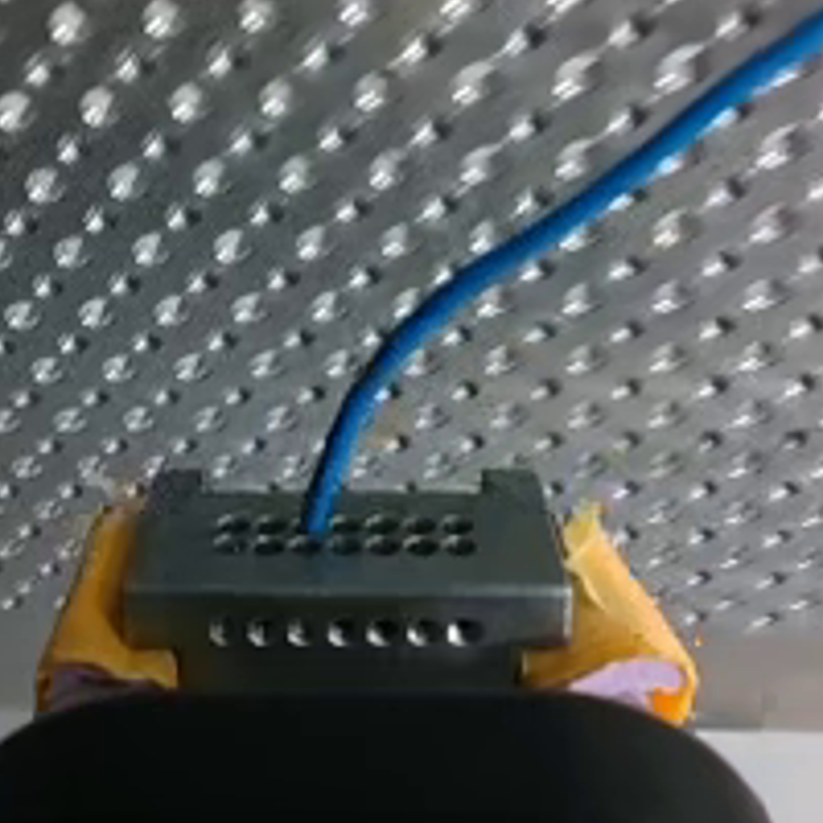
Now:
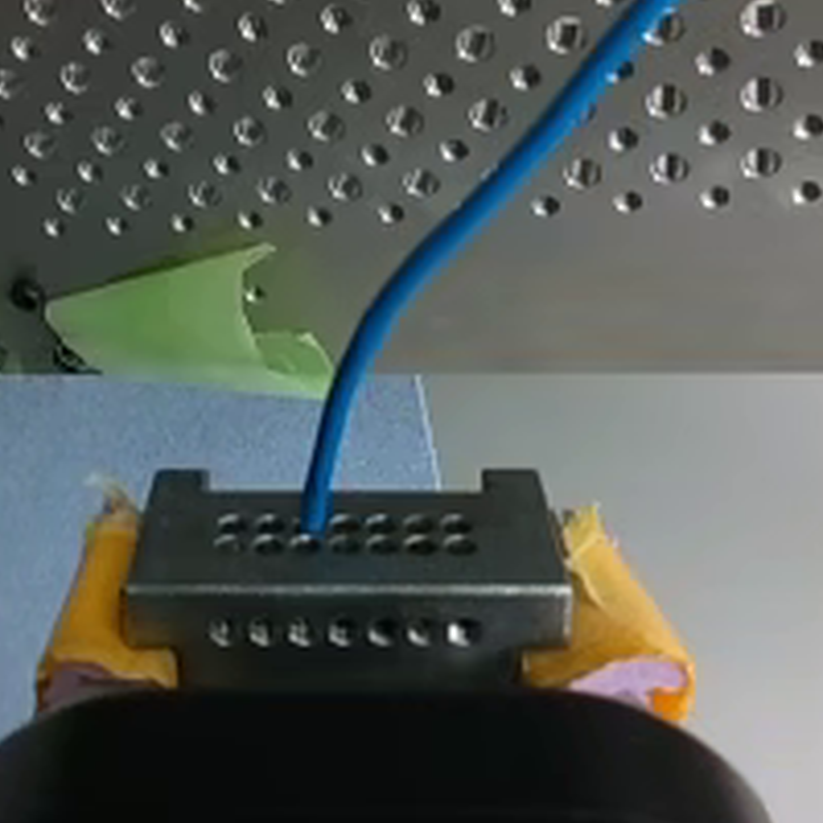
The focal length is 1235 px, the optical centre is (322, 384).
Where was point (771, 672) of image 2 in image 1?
out of view
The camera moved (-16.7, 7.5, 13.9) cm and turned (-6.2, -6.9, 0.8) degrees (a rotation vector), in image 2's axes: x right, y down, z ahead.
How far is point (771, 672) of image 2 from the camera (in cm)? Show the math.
In image 1: out of view, so can't triangulate
Depth by eye ~ 59.1 cm
